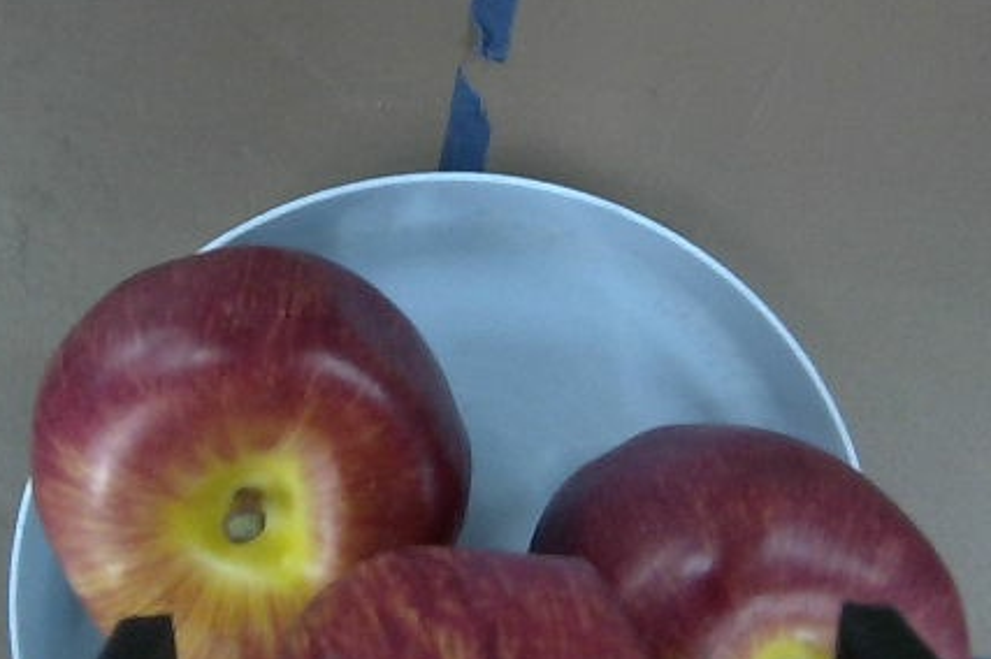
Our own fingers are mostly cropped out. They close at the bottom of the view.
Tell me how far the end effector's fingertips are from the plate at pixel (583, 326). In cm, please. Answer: 8.9 cm
